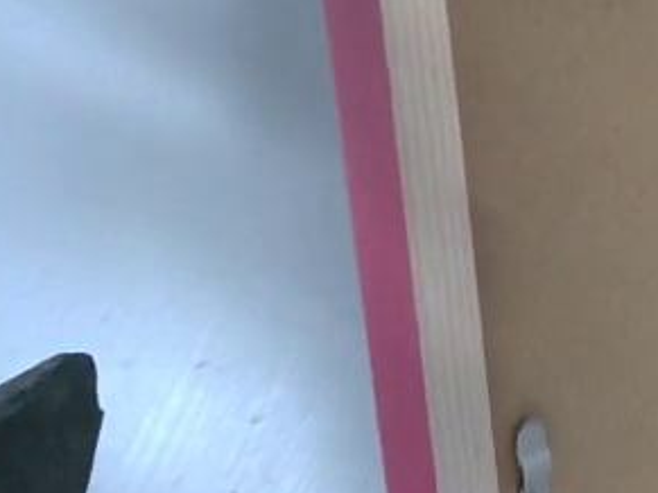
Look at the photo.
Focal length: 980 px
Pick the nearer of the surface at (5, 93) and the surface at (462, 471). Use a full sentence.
Weighing the surface at (5, 93) against the surface at (462, 471) for camera distance, the nearer is the surface at (462, 471).
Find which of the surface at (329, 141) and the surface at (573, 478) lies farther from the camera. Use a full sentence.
Of the surface at (329, 141) and the surface at (573, 478), the more remote from the camera is the surface at (329, 141).
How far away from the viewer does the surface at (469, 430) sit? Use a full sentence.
The photo places the surface at (469, 430) at a depth of 16.9 centimeters.
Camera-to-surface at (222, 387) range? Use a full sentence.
Along the camera's viewing axis, the surface at (222, 387) is 34.0 centimeters out.
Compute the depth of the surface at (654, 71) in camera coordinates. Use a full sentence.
The distance between the lens and the surface at (654, 71) is 20.5 centimeters.
